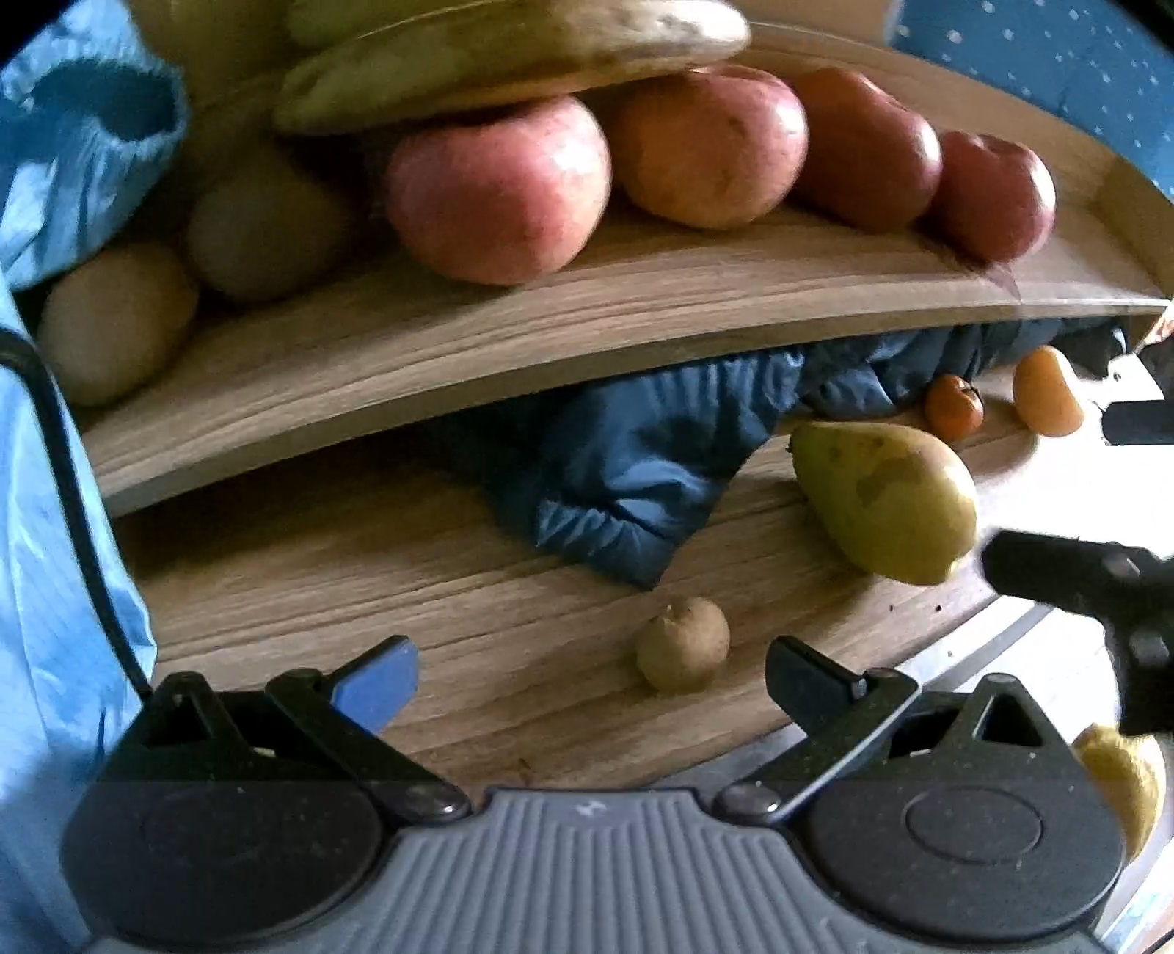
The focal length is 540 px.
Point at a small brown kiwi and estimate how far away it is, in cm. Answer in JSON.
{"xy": [682, 646], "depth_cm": 14.6}
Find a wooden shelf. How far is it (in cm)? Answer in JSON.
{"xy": [587, 323], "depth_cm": 14.5}
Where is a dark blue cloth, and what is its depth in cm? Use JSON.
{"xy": [646, 470], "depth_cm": 17.1}
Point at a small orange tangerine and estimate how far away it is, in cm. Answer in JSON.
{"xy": [1048, 392], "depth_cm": 19.2}
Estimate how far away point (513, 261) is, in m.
0.129
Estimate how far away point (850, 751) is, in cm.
6.7
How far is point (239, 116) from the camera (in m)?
0.109
